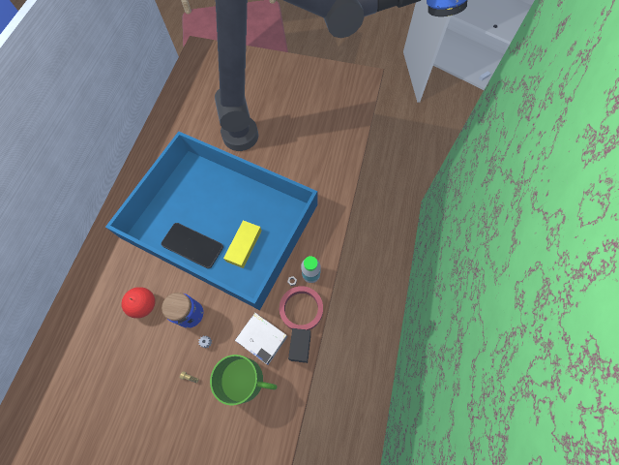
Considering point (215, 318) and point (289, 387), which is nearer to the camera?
point (289, 387)

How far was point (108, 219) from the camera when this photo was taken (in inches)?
37.40

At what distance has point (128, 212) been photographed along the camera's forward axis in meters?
0.899

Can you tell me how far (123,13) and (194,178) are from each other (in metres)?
0.491

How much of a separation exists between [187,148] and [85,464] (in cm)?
75.1

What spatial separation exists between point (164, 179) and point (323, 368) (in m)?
0.978

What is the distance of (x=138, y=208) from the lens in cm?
93.0

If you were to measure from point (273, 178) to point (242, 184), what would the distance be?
0.105 m

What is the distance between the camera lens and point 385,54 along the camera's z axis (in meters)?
2.156

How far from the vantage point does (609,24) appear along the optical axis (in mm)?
529

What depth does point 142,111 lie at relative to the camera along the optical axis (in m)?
1.179

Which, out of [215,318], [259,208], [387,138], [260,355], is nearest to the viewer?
[260,355]

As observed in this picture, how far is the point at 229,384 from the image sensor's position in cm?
79.1

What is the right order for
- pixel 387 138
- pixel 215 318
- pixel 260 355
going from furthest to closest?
1. pixel 387 138
2. pixel 215 318
3. pixel 260 355

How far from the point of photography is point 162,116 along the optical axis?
1.072 meters

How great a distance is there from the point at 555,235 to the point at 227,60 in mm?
681

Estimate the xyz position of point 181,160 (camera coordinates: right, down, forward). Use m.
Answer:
(-0.348, -0.196, 1.009)

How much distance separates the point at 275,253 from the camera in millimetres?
903

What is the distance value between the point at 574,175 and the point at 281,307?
23.16 inches

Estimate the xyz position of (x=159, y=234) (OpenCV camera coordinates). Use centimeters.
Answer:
(-37.6, 0.6, 92.7)

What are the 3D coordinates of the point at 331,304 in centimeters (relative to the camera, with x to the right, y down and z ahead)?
(9.4, 31.3, 161.0)

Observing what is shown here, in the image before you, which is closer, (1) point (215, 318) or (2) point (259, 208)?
(1) point (215, 318)

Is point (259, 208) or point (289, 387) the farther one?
point (259, 208)
